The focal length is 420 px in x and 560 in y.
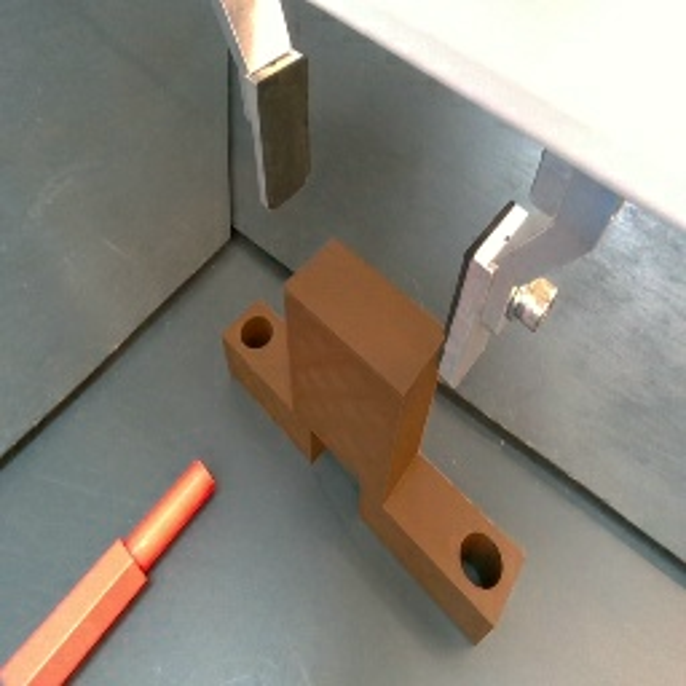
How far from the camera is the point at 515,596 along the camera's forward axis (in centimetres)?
20.9

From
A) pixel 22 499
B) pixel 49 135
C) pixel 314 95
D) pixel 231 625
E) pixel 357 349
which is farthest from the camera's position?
pixel 314 95

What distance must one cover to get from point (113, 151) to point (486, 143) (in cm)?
23.4

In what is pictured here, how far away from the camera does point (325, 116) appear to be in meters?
0.289

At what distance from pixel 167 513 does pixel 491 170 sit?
0.746 ft

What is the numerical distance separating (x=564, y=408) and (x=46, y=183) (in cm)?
31.5

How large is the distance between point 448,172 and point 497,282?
0.528ft

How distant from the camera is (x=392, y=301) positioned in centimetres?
16.5

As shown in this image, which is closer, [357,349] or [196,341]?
[357,349]

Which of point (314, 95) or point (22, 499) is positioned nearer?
point (22, 499)

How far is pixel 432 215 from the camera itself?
0.261 meters

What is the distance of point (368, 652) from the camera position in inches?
7.68

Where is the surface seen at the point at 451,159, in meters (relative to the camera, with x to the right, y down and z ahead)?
(0.071, -0.085, 0.254)

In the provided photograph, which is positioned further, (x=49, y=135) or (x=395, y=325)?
(x=49, y=135)

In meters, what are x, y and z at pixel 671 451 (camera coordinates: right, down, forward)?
(0.172, 0.040, 0.212)

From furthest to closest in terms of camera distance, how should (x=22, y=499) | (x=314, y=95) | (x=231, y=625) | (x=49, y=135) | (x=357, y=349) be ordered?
(x=314, y=95)
(x=49, y=135)
(x=22, y=499)
(x=231, y=625)
(x=357, y=349)

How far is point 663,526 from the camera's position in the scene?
0.213m

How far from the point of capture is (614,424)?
0.729ft

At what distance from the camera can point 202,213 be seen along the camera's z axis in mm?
307

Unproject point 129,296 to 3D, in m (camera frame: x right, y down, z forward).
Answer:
(-0.134, -0.025, 0.274)

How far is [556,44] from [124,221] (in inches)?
10.75

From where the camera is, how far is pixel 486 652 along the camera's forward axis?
0.196 metres
